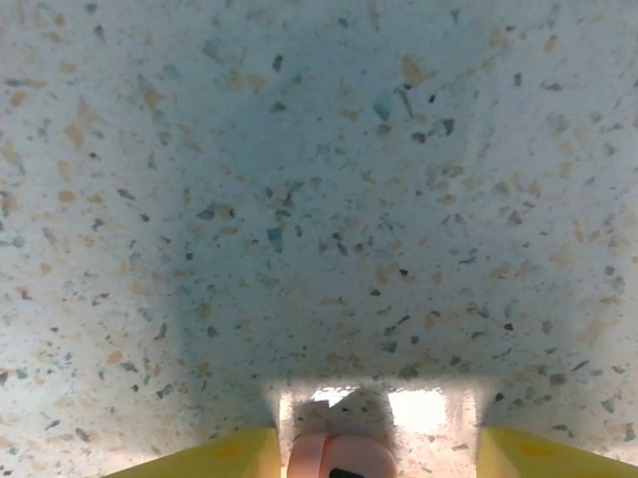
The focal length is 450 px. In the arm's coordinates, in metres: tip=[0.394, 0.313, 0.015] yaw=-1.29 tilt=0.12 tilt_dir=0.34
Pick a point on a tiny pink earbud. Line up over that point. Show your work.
Tiny pink earbud: pixel (339, 476)
Spot straight below the gripper: (378, 449)
Offset right in the image ≈ -0.007 m
Offset up in the image ≈ 0.003 m
Image right, in the arm's axes = (cos(yaw), sin(yaw)) = (cos(-1.29), sin(-1.29)) = (0.277, -0.961)
Image up, in the arm's axes = (-sin(yaw), cos(yaw)) = (0.961, 0.277)
Move = offset right × image right + offset up × image up = -0.007 × (0.277, -0.961) + 0.003 × (0.961, 0.277) = (0.001, 0.008) m
Goal = tip + move = (0.394, 0.313) + (0.001, 0.008) = (0.395, 0.321) m
Distance to move = √(0.001² + 0.008²) = 0.008 m
Already lined up (within 0.02 m)? 0.008 < 0.02, so yes
